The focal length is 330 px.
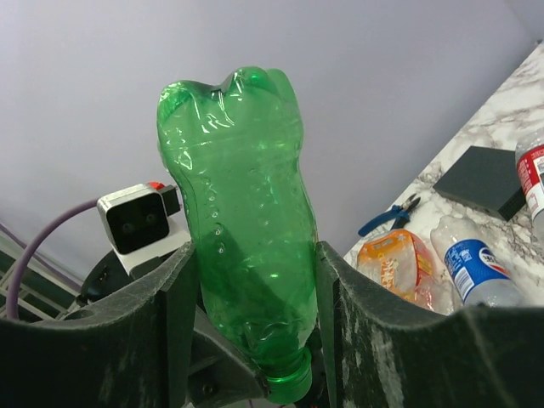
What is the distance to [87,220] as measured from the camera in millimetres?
690

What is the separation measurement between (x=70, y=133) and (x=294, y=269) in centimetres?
67.7

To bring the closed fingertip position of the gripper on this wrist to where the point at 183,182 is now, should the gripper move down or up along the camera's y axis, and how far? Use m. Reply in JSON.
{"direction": "up", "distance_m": 0.029}

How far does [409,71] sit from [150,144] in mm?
559

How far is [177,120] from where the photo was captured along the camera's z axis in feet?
0.43

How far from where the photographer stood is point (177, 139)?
0.13m

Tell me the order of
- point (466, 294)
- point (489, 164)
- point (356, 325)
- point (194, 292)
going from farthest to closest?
point (489, 164) > point (466, 294) > point (194, 292) > point (356, 325)

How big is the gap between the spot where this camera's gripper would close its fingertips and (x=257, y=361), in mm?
54

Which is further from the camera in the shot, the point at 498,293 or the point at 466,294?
the point at 466,294

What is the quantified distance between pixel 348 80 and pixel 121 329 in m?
0.71

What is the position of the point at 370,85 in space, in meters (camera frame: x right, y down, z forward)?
(0.200, -0.254, 0.696)

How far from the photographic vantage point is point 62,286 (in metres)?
0.70

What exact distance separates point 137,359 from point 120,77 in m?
0.68

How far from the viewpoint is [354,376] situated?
0.09m

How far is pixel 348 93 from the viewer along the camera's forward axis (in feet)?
2.28

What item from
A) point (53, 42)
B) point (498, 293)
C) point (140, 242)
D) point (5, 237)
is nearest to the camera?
point (140, 242)

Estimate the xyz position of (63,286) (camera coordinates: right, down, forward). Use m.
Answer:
(-0.446, 0.168, 0.695)

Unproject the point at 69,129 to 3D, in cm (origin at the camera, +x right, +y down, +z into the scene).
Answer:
(-40.4, -15.1, 64.9)

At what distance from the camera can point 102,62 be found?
0.62 m

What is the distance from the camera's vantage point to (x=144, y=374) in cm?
8.2

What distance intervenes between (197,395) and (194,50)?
2.016ft

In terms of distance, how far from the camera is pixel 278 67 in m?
0.67

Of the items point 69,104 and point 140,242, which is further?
point 69,104

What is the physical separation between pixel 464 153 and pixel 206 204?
1.926ft

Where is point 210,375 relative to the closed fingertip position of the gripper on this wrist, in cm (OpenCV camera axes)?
(-3.2, 8.0, 4.6)

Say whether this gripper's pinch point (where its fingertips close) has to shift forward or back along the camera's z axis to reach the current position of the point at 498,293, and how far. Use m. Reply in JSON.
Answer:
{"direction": "forward", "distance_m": 0.194}
